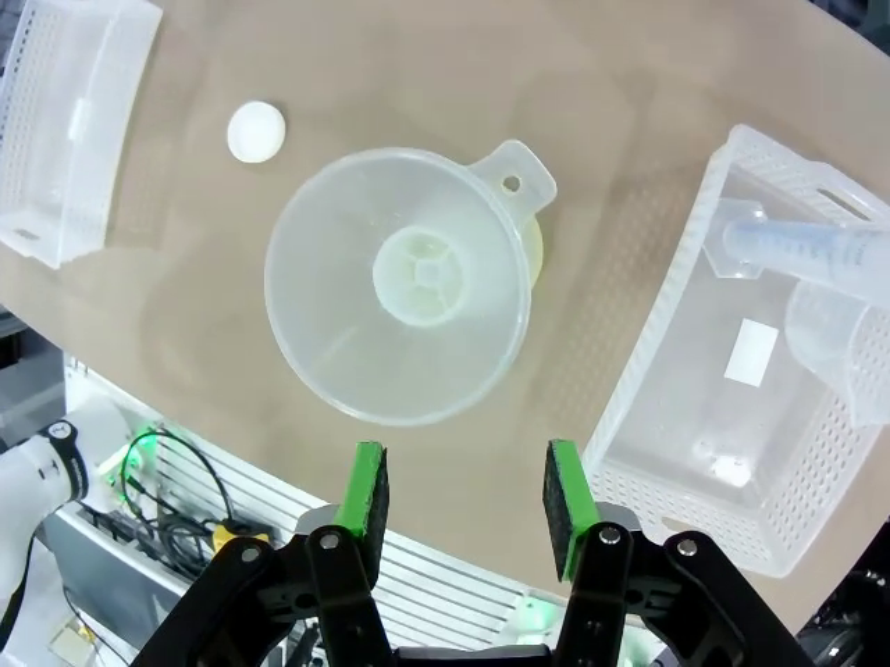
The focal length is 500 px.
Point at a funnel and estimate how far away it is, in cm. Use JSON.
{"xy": [405, 285], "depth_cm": 22.7}
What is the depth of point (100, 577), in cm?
77.6
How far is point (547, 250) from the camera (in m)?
0.372
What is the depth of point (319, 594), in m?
0.084
